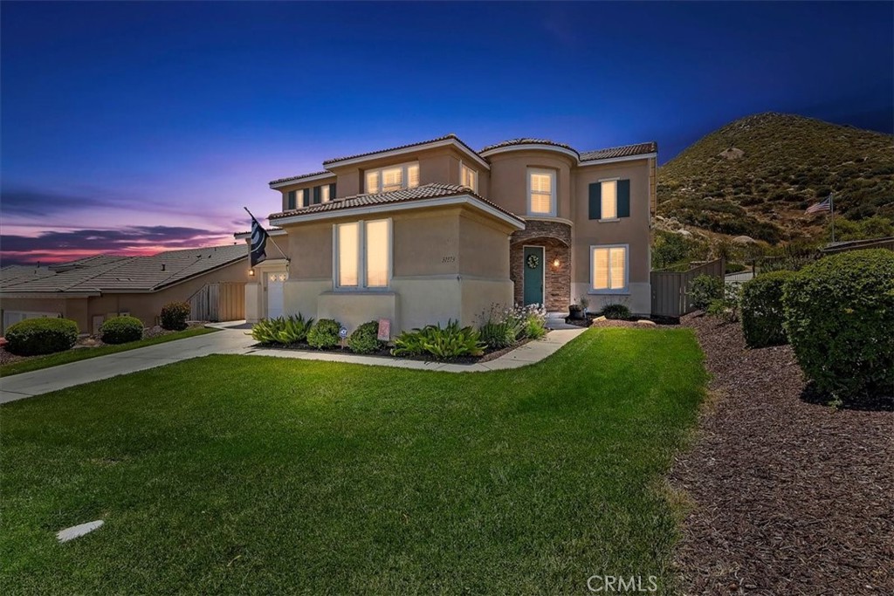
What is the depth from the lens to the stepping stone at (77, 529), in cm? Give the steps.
Opposite edges: (56, 538), (104, 522)
True size across the line of sight ≈ 38.1 cm
Size in pixels = √((104 - 56)² + (538 - 522)²) = 51 px
Focal length ≈ 400 px
Depth = focal length × true size / size in pixels = 400 × 38.1 / 51 = 298.8 cm
